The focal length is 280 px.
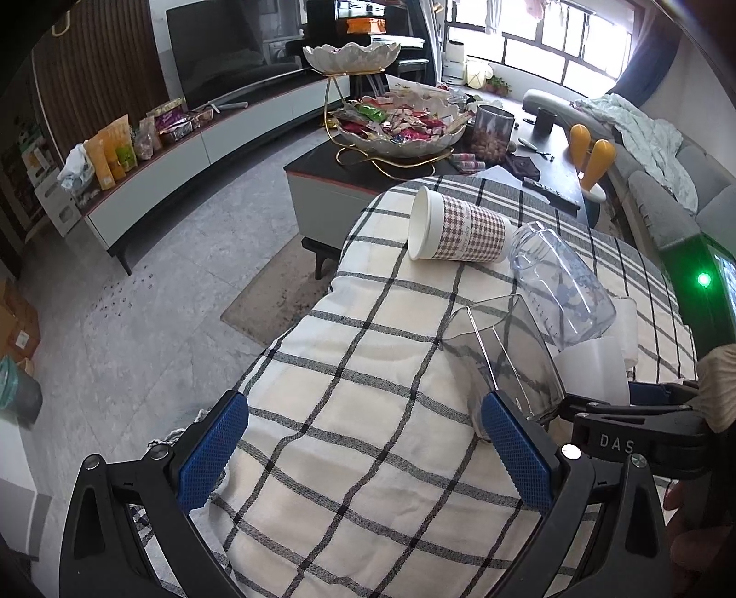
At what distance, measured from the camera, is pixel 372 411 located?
19.8 centimetres

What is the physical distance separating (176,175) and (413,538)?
1450 millimetres

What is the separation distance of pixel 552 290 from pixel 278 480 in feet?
0.856

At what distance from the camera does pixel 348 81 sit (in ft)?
5.261

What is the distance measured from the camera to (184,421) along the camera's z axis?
64.6cm

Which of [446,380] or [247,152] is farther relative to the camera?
[247,152]

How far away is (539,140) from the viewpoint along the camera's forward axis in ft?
2.526

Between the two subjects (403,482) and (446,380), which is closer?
(403,482)

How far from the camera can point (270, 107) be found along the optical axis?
1217 mm

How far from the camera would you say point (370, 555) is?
0.139 metres

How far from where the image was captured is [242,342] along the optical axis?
782 mm

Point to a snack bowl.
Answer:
(396, 128)

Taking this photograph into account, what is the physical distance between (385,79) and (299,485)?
103.63 inches

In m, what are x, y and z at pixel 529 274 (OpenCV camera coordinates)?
(0.148, -0.034, 0.222)

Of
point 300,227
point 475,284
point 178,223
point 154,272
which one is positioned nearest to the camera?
point 475,284

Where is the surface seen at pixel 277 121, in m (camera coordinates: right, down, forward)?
(-0.517, -1.133, 1.335)

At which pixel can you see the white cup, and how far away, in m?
(593, 368), 0.151 m

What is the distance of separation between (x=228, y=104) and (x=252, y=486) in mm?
1684

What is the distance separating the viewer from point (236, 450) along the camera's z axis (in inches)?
7.08
